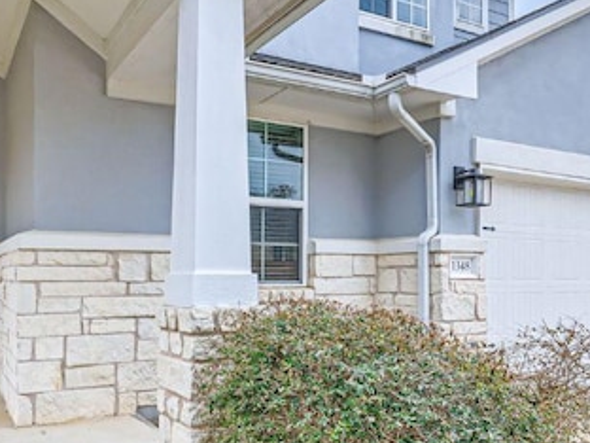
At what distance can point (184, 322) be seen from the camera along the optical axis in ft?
8.43

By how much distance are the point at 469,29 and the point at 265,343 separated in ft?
22.6

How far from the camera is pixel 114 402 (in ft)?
13.0

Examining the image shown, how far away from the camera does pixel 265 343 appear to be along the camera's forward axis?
244cm

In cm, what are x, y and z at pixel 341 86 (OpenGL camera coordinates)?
(35, 112, -490)

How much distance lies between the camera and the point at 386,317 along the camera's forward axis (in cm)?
288

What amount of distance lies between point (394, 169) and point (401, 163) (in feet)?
0.33

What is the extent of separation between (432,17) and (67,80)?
4.46 metres

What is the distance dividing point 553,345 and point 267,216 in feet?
8.06

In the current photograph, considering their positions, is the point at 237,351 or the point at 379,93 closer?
the point at 237,351

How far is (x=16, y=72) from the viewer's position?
455cm

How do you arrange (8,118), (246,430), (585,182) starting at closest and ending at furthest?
(246,430) → (8,118) → (585,182)

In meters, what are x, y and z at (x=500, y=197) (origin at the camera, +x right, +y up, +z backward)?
(1.94, 0.20, -5.79)

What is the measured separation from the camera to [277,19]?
11.5ft

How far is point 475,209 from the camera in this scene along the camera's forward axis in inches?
216

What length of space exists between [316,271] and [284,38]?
2170 mm

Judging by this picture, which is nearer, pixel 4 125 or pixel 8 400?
pixel 8 400

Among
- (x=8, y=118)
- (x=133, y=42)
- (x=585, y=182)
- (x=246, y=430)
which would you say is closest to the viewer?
(x=246, y=430)

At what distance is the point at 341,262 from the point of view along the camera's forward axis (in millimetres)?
5409

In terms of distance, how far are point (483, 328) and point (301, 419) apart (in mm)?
3687

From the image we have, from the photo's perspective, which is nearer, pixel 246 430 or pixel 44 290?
pixel 246 430

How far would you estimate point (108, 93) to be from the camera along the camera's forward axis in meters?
4.20

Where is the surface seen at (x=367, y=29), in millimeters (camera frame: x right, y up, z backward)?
(715, 1998, -6245)
